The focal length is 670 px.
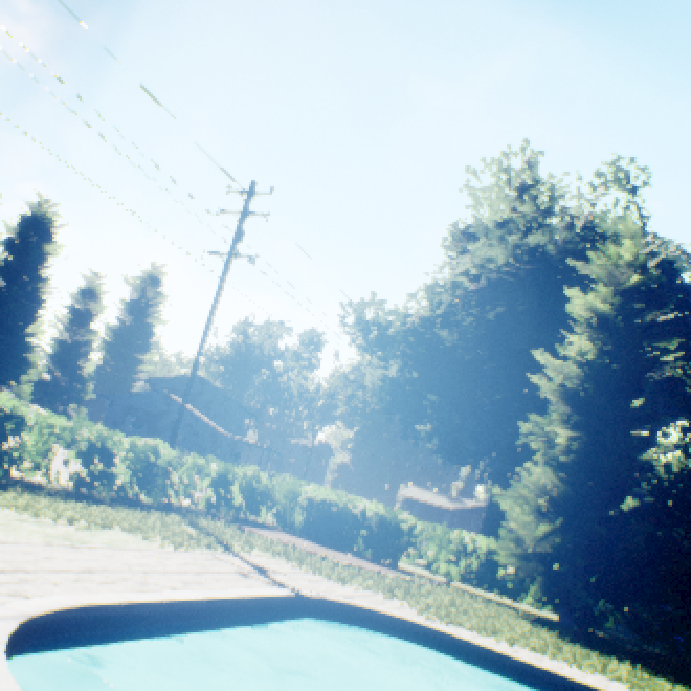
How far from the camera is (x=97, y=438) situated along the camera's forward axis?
1730 centimetres

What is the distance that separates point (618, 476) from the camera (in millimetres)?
19795

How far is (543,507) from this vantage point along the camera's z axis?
2152 cm

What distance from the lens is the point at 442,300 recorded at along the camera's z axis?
36.0 m

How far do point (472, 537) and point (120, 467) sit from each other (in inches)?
469

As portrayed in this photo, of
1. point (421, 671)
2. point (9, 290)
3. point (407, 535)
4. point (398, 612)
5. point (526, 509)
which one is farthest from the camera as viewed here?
point (9, 290)

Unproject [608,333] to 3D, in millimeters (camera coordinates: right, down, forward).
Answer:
(7926, -384, 21299)

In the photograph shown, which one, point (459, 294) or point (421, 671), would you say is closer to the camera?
point (421, 671)

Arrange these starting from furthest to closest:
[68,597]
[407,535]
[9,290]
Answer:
1. [9,290]
2. [407,535]
3. [68,597]

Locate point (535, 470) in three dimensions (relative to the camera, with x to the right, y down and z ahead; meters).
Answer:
(5.69, 3.79, 21.26)

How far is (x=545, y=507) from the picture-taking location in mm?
21234

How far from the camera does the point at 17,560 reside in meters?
8.12

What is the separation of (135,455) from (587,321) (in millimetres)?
14482

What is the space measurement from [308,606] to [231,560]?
90.2 inches

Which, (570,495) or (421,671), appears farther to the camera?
(570,495)

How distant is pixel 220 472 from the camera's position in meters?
23.0

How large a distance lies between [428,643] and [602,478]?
28.8 ft

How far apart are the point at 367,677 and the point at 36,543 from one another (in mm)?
6593

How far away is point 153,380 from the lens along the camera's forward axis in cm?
7466

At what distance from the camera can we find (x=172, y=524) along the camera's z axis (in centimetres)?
1588

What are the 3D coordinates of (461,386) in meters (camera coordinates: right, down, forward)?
(5.78, 2.05, 35.05)

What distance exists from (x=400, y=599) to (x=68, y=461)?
8982 mm
